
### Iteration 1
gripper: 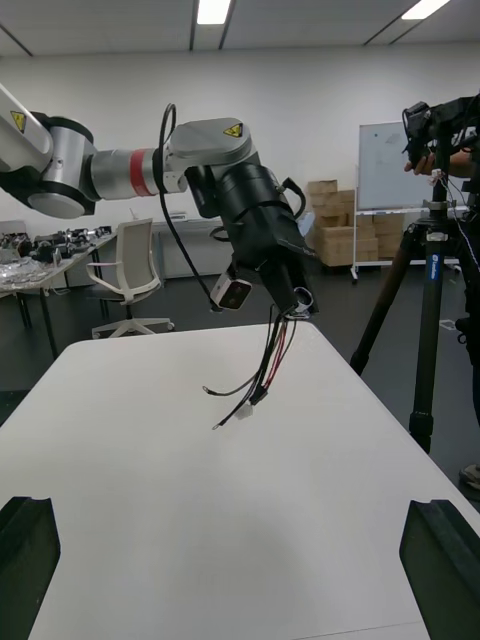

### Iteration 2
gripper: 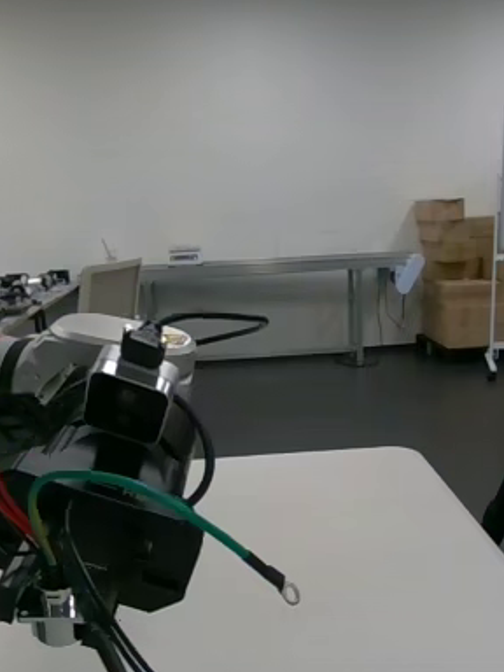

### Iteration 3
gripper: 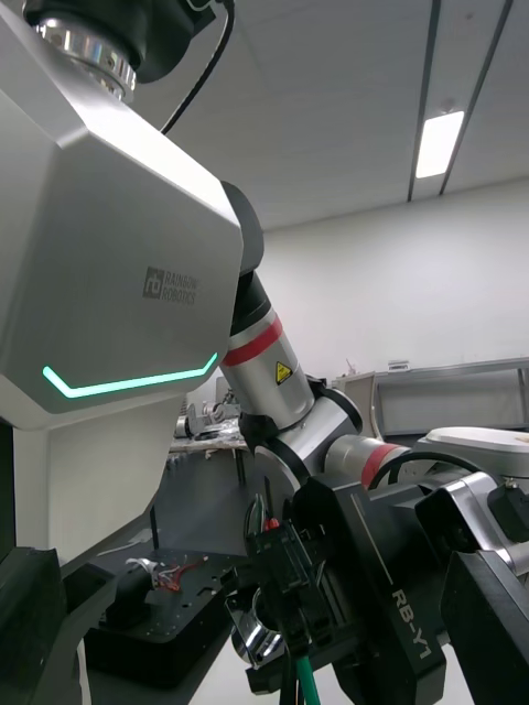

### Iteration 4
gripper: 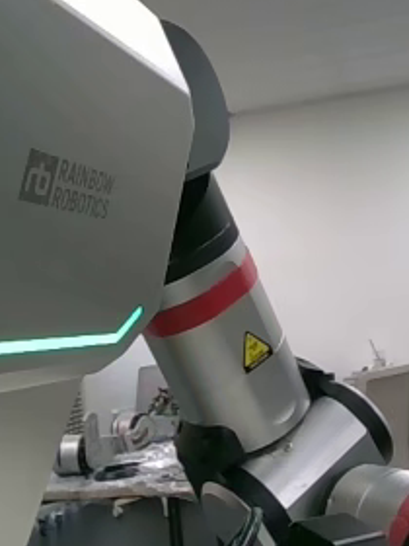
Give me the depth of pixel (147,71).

about 0.29 m

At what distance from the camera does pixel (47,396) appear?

about 0.31 m

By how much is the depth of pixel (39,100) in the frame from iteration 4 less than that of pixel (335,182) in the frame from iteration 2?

4.86 m

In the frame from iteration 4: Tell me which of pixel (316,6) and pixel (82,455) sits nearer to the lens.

pixel (82,455)

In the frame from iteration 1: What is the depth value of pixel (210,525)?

about 0.48 m

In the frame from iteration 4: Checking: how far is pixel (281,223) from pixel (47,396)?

about 5.25 m

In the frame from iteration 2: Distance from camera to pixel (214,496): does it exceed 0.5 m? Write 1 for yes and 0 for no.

1

